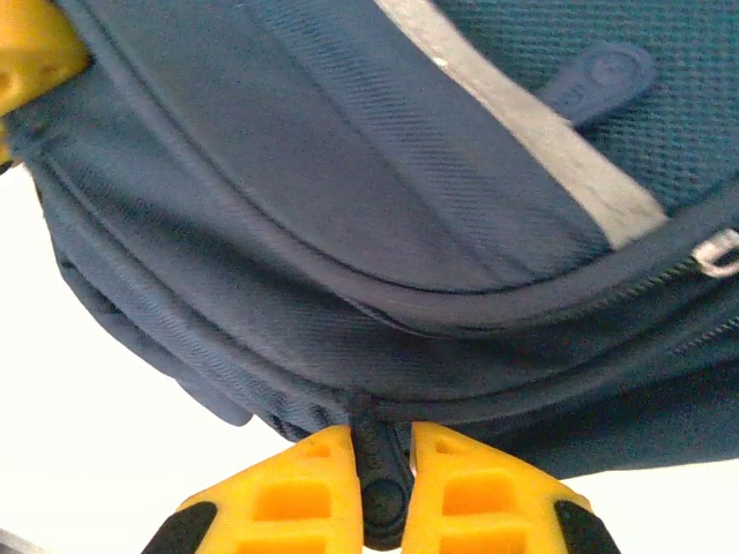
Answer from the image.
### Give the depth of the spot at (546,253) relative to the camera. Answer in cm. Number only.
10.0

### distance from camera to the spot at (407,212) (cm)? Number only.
10.8

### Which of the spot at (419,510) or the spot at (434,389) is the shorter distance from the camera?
spot at (419,510)

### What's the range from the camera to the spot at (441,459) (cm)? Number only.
7.6

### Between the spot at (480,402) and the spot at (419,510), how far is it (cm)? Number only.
5.1

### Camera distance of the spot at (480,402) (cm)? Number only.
11.2

